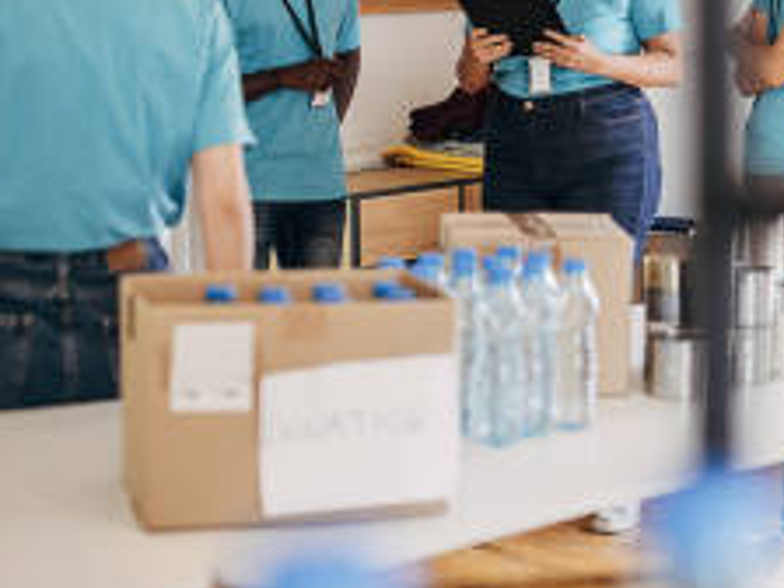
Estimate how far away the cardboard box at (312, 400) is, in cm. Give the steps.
Edges: (120, 400), (460, 400)
Actual size: about 36.9 cm
Apparent size = 460 - 120 = 340 px
Focal length: about 1730 px
Depth = focal length * actual size / apparent size = 1730 * 36.9 / 340 = 187.8 cm
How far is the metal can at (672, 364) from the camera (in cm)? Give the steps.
Edges: (672, 327), (672, 400)
Actual size: about 10.6 cm
Apparent size = 400 - 327 = 73 px
Depth = focal length * actual size / apparent size = 1730 * 10.6 / 73 = 251.2 cm
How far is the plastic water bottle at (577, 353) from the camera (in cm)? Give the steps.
Edges: (577, 258), (577, 428)
Actual size: about 23.4 cm
Apparent size = 428 - 258 = 170 px
Depth = focal length * actual size / apparent size = 1730 * 23.4 / 170 = 238.1 cm
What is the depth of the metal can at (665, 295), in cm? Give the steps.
Edges: (663, 254), (662, 325)
Actual size: about 11.2 cm
Apparent size = sqrt((663 - 662)^2 + (325 - 254)^2) = 71 px
Depth = focal length * actual size / apparent size = 1730 * 11.2 / 71 = 272.9 cm
